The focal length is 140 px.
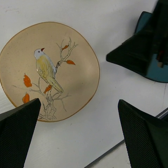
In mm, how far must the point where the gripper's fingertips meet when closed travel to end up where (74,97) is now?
159

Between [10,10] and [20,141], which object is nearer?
[20,141]

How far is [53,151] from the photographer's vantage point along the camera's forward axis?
0.30 metres

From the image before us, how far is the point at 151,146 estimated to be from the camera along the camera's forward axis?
7.7 cm

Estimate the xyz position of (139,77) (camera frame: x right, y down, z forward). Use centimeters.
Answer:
(15.3, -1.8, 38.0)

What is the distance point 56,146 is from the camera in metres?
0.30

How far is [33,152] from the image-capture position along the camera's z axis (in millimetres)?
285

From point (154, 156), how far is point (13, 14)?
32.9 cm

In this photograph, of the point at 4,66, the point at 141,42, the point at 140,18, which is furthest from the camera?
the point at 140,18

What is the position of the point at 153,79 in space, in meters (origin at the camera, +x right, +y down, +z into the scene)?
(0.191, -0.011, 0.377)

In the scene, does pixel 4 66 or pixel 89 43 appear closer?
pixel 4 66

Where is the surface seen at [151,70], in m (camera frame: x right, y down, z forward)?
(0.183, -0.036, 0.372)

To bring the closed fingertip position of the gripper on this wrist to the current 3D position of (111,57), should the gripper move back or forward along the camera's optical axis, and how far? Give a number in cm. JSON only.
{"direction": "forward", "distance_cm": 8.6}

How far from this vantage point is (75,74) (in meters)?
0.32

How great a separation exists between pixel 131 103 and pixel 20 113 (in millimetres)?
320

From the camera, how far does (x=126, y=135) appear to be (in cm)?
12.3

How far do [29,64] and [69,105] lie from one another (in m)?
0.12

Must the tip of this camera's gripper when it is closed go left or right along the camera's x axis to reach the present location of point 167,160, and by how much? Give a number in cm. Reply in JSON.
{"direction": "right", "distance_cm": 4.6}

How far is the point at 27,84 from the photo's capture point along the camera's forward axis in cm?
27.4

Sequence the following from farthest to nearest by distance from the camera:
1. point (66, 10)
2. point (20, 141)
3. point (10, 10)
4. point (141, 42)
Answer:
point (66, 10) > point (10, 10) > point (141, 42) > point (20, 141)

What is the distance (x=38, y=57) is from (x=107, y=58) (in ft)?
0.46

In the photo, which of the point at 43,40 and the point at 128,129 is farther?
the point at 43,40

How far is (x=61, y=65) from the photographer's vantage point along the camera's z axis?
11.95 inches

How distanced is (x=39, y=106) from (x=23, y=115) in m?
0.04

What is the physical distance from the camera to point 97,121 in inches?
13.18

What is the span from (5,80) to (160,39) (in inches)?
10.26

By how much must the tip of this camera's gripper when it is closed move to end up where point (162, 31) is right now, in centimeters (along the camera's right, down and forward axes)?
(10.5, -8.4, 2.1)
